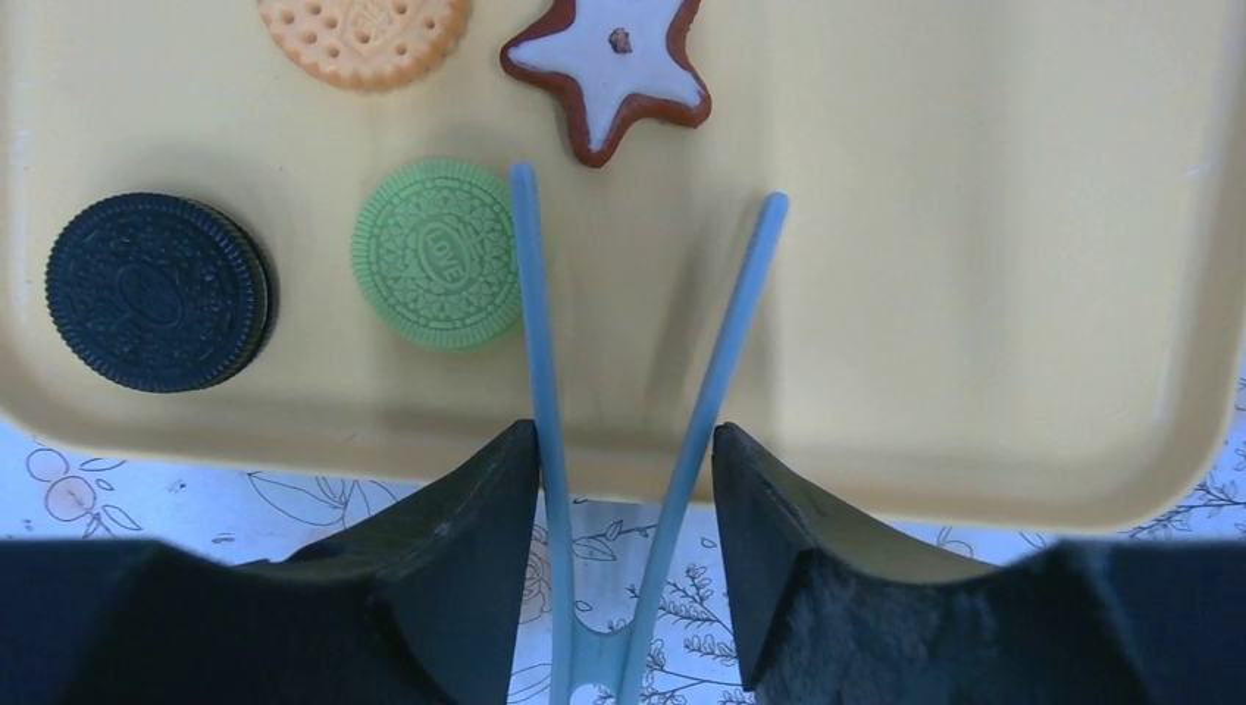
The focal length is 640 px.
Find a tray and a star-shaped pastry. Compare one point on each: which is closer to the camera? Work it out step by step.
Tray: pixel (988, 367), depth ≈ 16.5 cm
Star-shaped pastry: pixel (598, 52), depth ≈ 14.3 cm
Comparison: 14.3 < 16.5
Closer: star-shaped pastry
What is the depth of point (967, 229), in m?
0.161
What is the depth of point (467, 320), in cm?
15.1
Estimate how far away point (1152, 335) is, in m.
0.166
